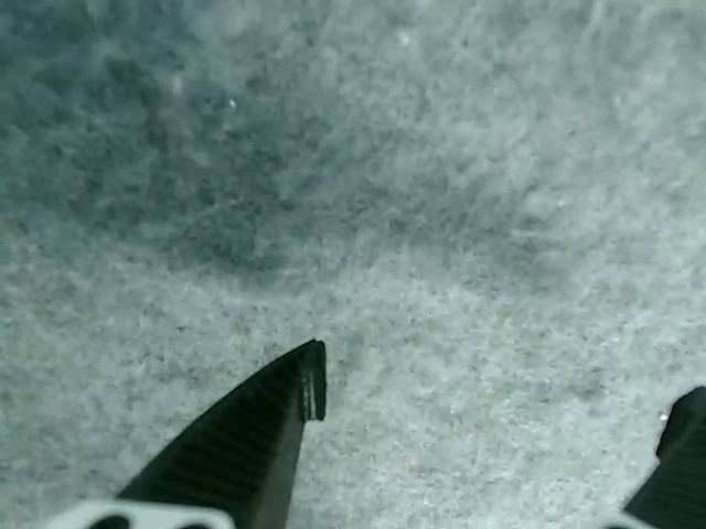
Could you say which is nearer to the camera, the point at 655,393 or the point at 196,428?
the point at 196,428

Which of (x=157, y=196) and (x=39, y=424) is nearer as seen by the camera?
(x=157, y=196)

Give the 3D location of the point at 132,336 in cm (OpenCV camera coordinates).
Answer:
(-6.7, 2.0, 14.3)

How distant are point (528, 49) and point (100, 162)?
0.340 feet

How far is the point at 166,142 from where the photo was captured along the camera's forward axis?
119 millimetres

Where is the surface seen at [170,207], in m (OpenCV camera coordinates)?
(-0.050, -0.015, 0.126)

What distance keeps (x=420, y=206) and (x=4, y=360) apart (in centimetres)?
13.0

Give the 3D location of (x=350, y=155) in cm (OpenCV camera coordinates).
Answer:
(-0.4, -2.6, 12.0)

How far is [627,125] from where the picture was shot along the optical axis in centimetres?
11.7

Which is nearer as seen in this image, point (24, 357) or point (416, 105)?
point (416, 105)

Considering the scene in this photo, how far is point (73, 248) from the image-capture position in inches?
5.20

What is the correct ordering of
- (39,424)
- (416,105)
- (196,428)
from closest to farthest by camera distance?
(196,428) < (416,105) < (39,424)

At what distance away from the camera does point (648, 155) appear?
120mm

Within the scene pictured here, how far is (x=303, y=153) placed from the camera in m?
0.120

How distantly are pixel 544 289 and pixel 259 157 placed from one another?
8.2 cm

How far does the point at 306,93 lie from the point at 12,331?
10.9 cm

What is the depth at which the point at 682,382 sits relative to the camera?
148 millimetres

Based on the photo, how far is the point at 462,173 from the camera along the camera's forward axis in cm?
12.1

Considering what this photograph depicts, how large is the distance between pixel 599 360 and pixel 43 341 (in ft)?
0.529

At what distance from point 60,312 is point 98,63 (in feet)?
0.230

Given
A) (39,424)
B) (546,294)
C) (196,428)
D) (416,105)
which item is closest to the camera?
(196,428)

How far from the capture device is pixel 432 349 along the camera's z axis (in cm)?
14.4

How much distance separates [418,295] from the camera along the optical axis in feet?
0.447
